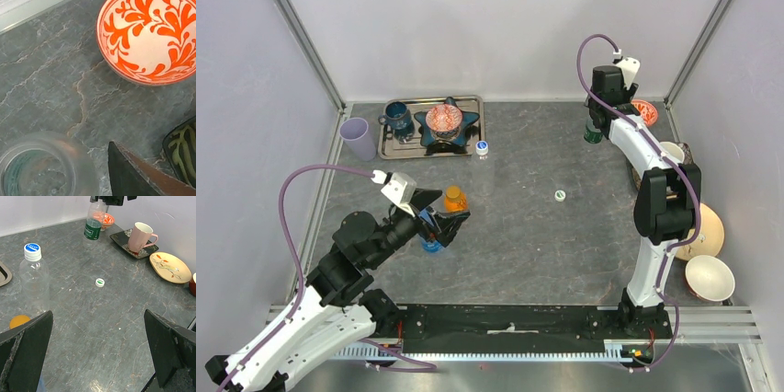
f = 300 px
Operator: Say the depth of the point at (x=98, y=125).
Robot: 0.339 meters
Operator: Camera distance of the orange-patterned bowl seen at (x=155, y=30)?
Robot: 0.359 meters
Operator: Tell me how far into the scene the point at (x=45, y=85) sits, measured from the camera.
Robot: 0.348 meters
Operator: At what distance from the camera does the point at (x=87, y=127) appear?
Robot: 0.337 meters
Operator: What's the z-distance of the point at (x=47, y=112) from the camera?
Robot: 0.338 meters
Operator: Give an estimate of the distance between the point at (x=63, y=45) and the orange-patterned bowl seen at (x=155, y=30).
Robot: 0.107 meters
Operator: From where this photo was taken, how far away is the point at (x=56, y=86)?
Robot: 0.348 meters
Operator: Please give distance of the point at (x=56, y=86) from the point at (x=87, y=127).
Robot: 0.060 meters
